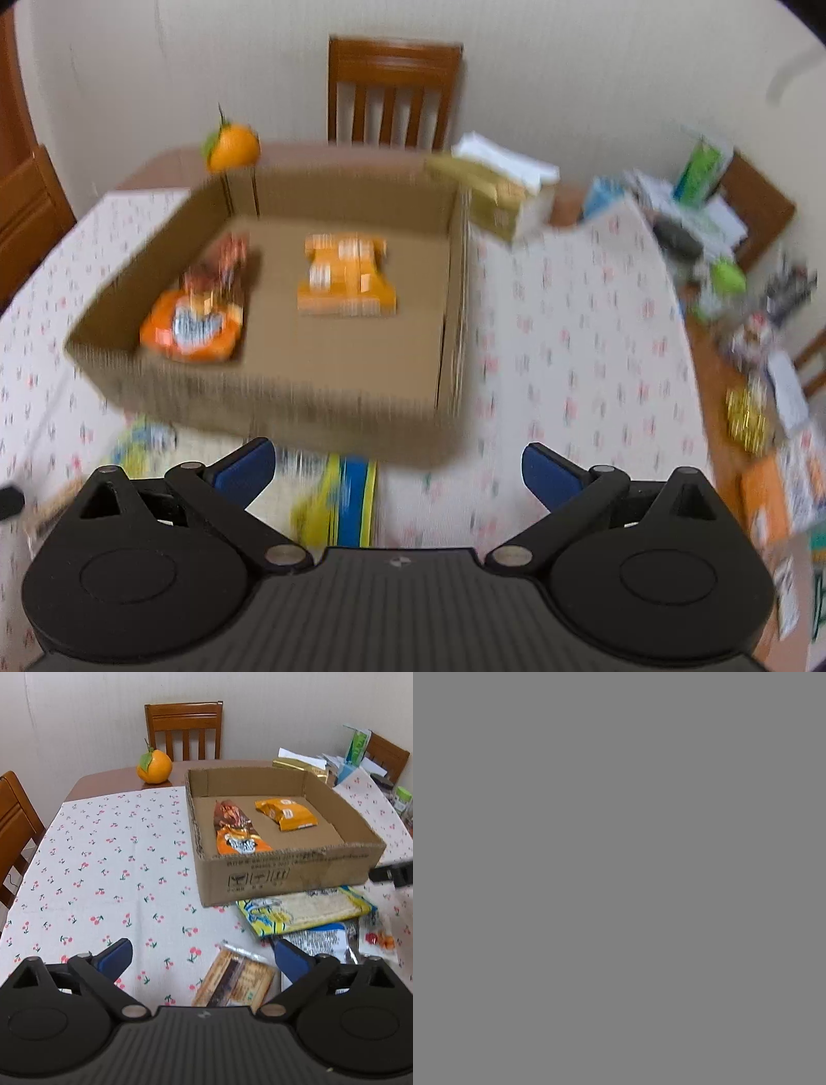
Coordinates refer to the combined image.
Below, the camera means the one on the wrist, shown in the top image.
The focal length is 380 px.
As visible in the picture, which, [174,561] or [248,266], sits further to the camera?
[248,266]

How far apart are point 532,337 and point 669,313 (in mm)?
161

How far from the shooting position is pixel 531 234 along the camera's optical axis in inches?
16.51

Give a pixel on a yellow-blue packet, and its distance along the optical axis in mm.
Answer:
(341,497), 213 mm

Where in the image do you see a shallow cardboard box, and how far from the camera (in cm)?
(290, 404), 18.3 cm

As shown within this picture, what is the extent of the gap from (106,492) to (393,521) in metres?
0.18

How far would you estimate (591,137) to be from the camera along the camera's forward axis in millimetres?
1013

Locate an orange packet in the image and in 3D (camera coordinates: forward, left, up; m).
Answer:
(345, 274), at (0.285, 0.040, 0.060)

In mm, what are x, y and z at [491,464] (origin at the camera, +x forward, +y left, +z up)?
(250, -63, -75)

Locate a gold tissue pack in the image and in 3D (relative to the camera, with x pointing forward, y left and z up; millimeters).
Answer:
(491, 191), at (372, -96, 171)

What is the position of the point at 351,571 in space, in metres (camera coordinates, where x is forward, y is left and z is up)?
(0.050, 0.007, -0.032)

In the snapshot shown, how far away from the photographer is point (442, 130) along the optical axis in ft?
3.33

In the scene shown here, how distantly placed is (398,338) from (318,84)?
113.7 centimetres

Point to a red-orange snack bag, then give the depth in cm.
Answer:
(201, 306), 26.6 cm

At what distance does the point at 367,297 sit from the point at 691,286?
0.44 meters

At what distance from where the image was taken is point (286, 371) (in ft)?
0.87

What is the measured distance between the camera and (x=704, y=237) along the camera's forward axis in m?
0.79

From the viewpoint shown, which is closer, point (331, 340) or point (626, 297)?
point (331, 340)

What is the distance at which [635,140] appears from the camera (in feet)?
3.18

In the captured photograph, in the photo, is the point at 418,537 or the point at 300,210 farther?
the point at 300,210

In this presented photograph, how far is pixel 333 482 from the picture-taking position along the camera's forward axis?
0.725 feet

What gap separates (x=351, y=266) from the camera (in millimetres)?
292
